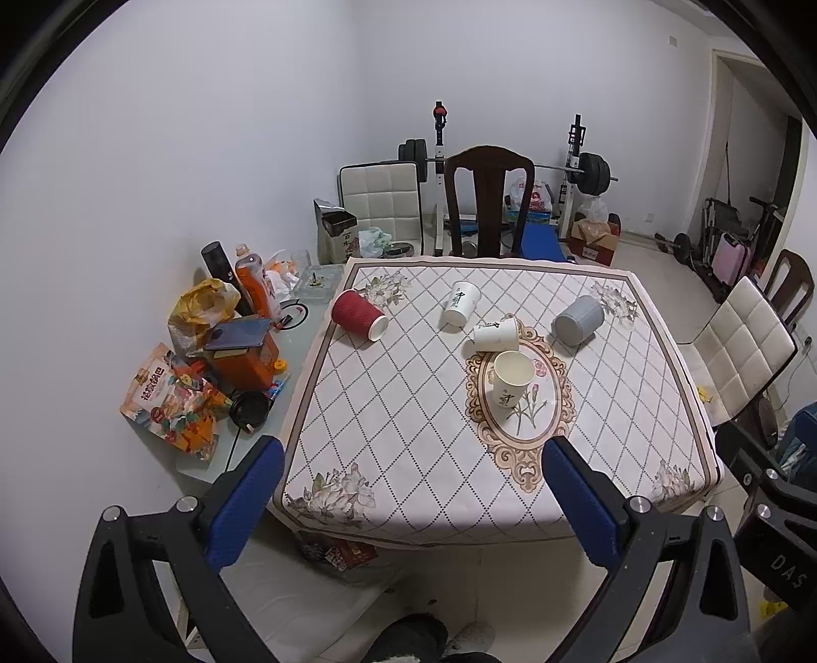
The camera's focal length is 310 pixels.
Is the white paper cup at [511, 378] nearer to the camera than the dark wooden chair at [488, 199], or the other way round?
the white paper cup
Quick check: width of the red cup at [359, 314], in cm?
8.4 centimetres
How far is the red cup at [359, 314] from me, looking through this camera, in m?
0.657 metres
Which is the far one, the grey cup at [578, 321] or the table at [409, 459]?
the grey cup
